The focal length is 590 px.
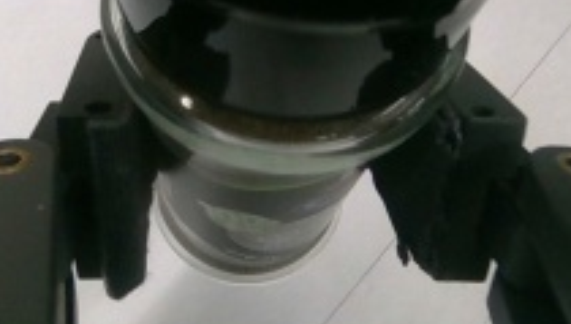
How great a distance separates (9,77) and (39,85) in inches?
0.44

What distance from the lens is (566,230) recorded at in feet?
0.227

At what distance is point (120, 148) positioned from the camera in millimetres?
80

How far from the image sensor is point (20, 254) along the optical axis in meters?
0.060

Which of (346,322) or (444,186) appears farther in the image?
(346,322)

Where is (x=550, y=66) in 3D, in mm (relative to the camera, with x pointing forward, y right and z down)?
(235, 101, -37)

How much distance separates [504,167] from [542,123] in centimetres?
15.1

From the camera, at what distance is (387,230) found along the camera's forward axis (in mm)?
200

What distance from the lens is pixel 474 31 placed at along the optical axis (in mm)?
236

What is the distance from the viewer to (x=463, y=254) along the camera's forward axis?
95 mm

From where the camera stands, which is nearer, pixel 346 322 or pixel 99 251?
pixel 99 251

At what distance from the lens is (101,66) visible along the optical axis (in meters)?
0.094

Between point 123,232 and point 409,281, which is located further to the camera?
point 409,281

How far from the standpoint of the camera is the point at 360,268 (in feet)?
0.637

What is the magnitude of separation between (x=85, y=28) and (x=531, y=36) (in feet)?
0.566

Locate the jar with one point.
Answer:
[286, 55]

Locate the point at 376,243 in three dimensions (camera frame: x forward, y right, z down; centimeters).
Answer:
(19.8, 2.9, 2.6)

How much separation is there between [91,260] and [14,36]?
14.9cm
